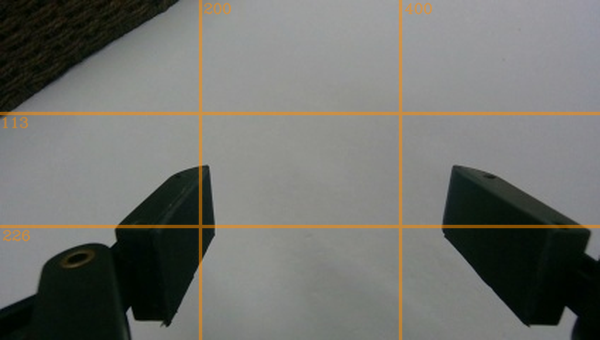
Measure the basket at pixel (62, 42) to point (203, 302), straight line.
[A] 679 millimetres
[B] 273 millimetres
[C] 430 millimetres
[B] 273 millimetres

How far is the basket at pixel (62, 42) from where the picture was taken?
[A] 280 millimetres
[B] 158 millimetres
[A] 280 millimetres

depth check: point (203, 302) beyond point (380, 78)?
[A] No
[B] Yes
[A] No

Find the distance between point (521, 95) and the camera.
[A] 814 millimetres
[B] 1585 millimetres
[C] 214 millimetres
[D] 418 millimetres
[C] 214 millimetres

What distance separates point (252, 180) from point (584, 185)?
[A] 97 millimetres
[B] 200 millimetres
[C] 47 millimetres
[B] 200 millimetres

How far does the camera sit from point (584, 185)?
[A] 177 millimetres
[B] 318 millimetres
[A] 177 millimetres

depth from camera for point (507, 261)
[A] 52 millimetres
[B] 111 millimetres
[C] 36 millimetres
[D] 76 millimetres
[D] 76 millimetres

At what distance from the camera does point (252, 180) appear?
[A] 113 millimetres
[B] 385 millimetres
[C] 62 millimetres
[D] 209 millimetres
[D] 209 millimetres

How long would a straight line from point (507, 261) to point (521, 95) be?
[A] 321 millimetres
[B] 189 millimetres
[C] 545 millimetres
[B] 189 millimetres

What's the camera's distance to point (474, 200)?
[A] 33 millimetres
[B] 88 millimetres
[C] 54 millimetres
[B] 88 millimetres

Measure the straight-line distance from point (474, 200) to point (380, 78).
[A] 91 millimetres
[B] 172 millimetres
[B] 172 millimetres

